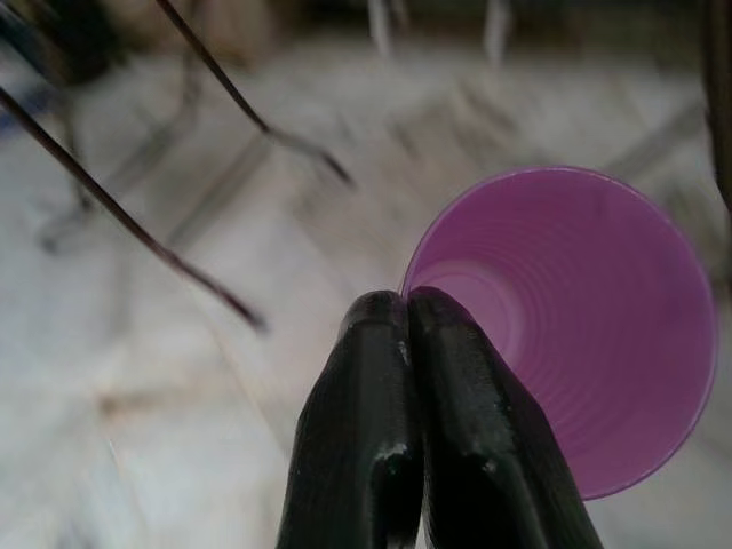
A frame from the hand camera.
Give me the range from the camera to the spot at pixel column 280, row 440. Roughly 78.3 centimeters.
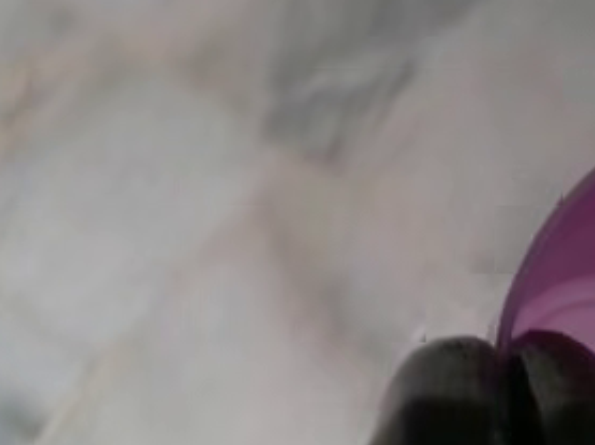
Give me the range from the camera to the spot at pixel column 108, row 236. Roughly 76.9 centimeters.
